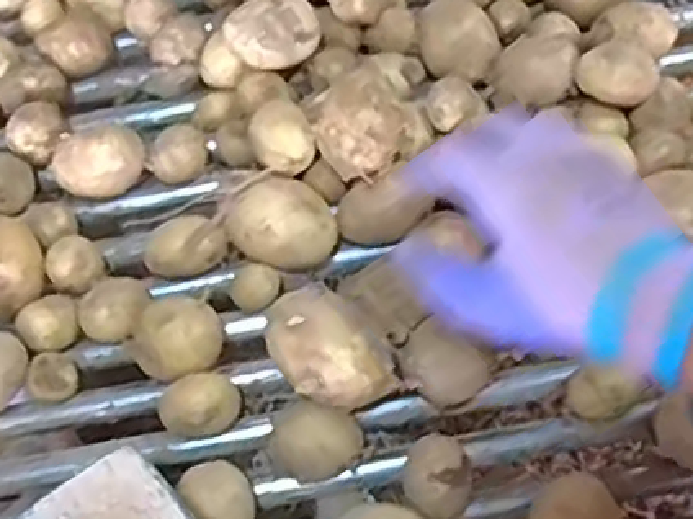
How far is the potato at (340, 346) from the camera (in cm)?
47.8
